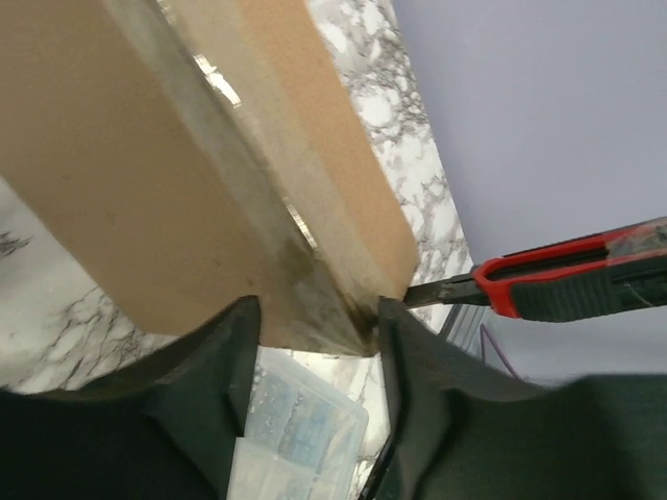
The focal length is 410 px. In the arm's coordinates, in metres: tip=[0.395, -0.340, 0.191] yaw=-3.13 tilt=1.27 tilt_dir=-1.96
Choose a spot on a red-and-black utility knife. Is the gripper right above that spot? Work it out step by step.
Red-and-black utility knife: pixel (612, 271)
Going straight down, the gripper lands at: (318, 306)
Offset right in the picture: about 0.032 m
Offset up in the picture: about 0.009 m
Picture right, in the arm's axes = (cos(yaw), sin(yaw)) = (cos(-3.13), sin(-3.13)) = (-1.000, -0.012)
Picture up, in the arm's axes = (-sin(yaw), cos(yaw)) = (0.012, -1.000)
Move = offset right * picture right + offset up * picture up = 0.032 * (-1.000, -0.012) + 0.009 * (0.012, -1.000) = (-0.032, -0.009) m
Goal = tip + move = (0.395, -0.340) + (-0.032, -0.009) = (0.363, -0.349) m
Length of the move = sqrt((-0.032)^2 + (-0.009)^2) = 0.033 m
Lined up (within 0.02 m)? 0.033 >= 0.02, so no
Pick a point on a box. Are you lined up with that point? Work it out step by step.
Box: pixel (183, 143)
Going straight down, the gripper lands at: (318, 306)
Offset right in the picture: about -0.053 m
Offset up in the picture: about 0.047 m
Picture right, in the arm's axes = (cos(yaw), sin(yaw)) = (cos(-3.13), sin(-3.13)) = (-1.000, -0.012)
Picture up, in the arm's axes = (-sin(yaw), cos(yaw)) = (0.012, -1.000)
Move = offset right * picture right + offset up * picture up = -0.053 * (-1.000, -0.012) + 0.047 * (0.012, -1.000) = (0.054, -0.046) m
Goal = tip + move = (0.395, -0.340) + (0.054, -0.046) = (0.449, -0.386) m
Length of the move = sqrt(0.054^2 + (-0.046)^2) = 0.071 m
Lined up (within 0.02 m)? 0.071 >= 0.02, so no
